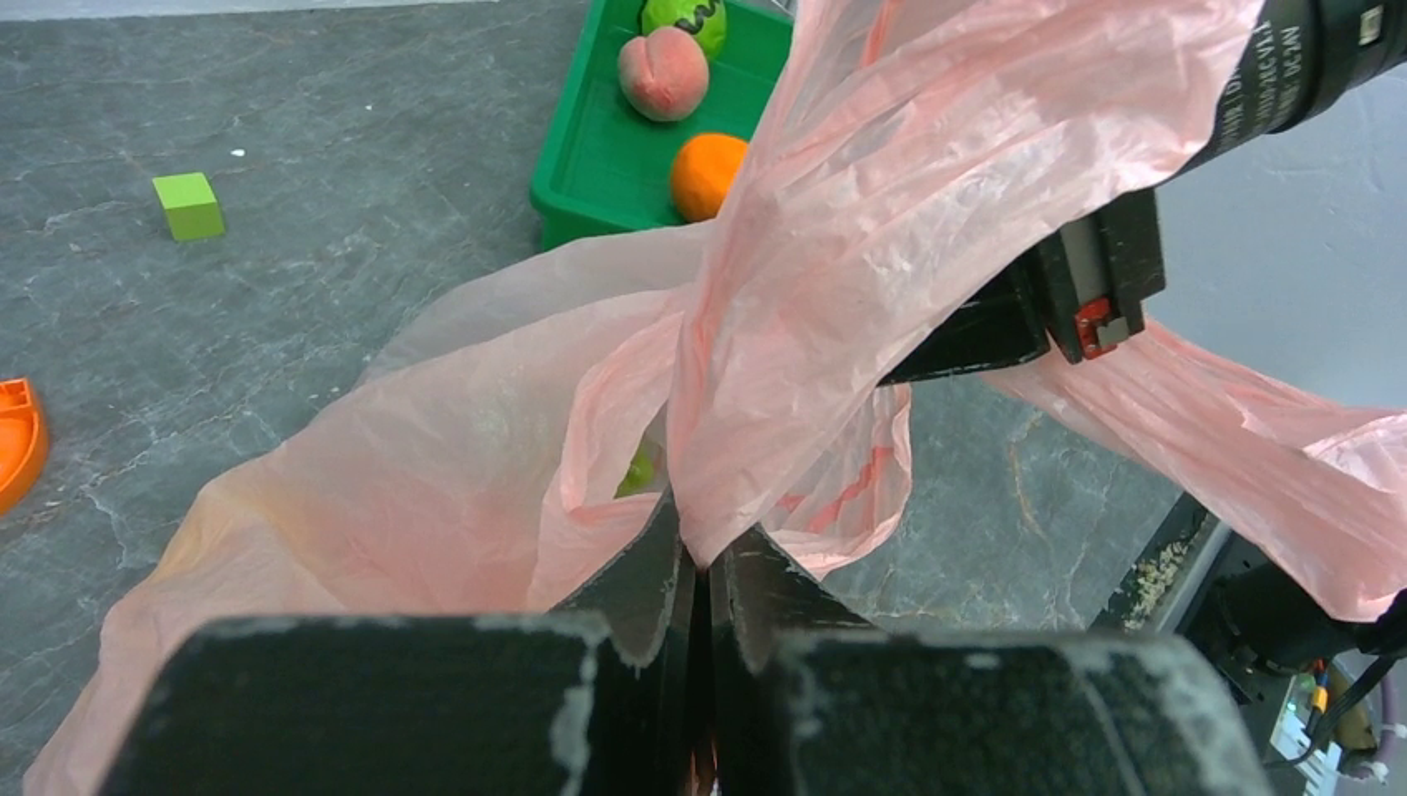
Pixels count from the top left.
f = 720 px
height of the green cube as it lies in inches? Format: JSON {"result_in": 1}
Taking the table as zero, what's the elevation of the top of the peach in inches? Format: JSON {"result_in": 3}
